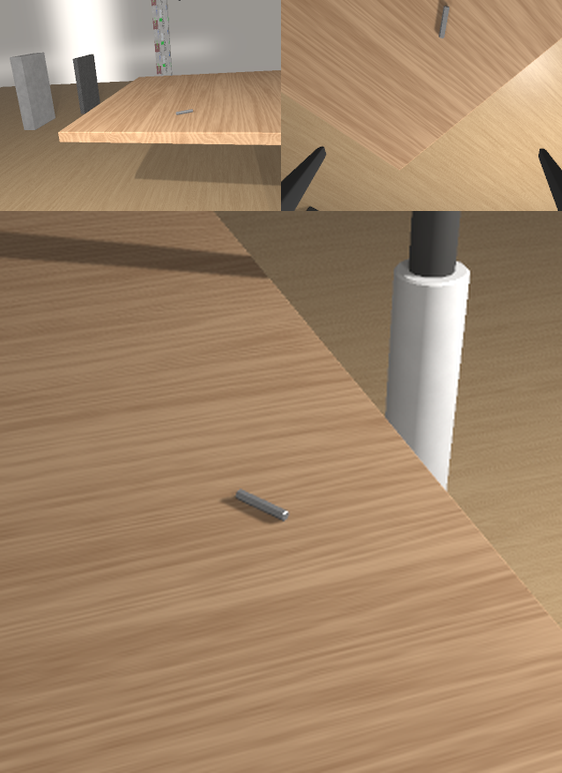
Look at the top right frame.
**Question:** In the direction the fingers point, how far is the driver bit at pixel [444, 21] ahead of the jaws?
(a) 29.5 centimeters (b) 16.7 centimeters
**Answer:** (a) 29.5 centimeters

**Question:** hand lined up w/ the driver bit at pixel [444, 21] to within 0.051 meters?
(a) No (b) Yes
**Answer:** (b) Yes

